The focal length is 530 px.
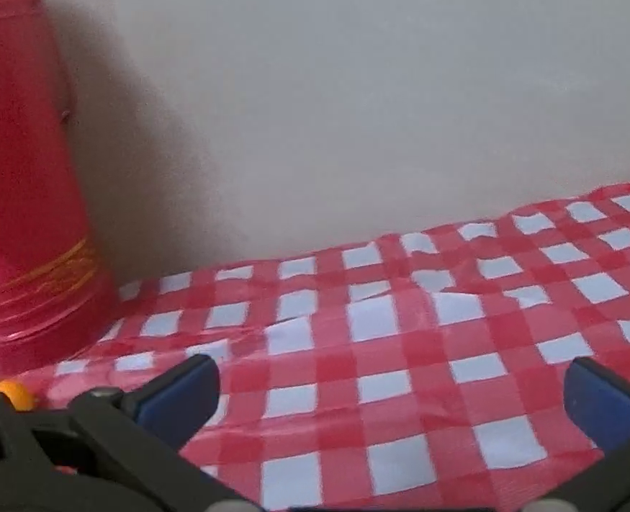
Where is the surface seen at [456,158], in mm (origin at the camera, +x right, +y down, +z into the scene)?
(130, -90, 481)

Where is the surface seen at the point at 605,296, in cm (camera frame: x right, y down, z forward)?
(20.0, 3.0, 33.5)

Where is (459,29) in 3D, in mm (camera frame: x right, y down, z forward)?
(123, -201, 433)

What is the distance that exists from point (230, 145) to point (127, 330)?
185 millimetres

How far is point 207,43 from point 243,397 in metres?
0.297

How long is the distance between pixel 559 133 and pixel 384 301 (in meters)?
0.268

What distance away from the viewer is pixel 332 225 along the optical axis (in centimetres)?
50.4

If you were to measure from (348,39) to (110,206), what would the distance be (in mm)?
270

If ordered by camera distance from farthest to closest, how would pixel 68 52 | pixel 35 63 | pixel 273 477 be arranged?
pixel 68 52 > pixel 35 63 > pixel 273 477

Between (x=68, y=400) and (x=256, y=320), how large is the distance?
15.4 centimetres

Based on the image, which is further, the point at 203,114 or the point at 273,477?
the point at 203,114

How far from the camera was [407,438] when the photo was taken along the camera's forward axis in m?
0.267

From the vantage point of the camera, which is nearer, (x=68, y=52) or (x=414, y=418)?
(x=414, y=418)

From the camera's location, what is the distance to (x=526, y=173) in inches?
19.18

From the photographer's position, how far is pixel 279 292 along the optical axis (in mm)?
434

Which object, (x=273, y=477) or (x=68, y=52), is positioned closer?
(x=273, y=477)

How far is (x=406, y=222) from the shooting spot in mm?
503

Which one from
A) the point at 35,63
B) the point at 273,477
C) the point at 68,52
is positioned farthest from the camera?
the point at 68,52

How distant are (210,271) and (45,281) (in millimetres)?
156

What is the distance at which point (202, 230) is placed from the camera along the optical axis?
505mm

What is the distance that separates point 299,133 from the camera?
47.1 cm

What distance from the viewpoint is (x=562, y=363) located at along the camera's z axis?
0.285 m

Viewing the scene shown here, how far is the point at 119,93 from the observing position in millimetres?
451
